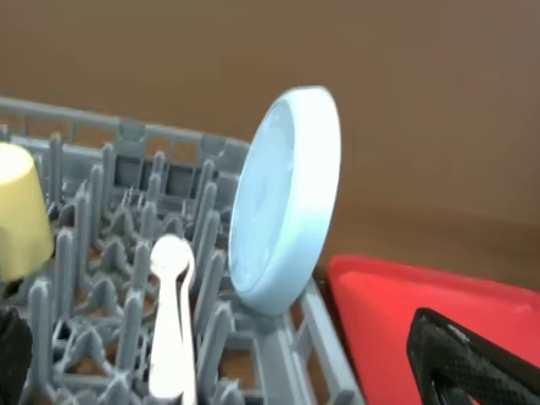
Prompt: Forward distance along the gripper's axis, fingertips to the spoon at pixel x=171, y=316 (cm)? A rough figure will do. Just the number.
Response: 15

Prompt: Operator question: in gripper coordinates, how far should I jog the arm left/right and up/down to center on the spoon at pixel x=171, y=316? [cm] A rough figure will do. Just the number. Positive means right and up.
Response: (-4, -14)

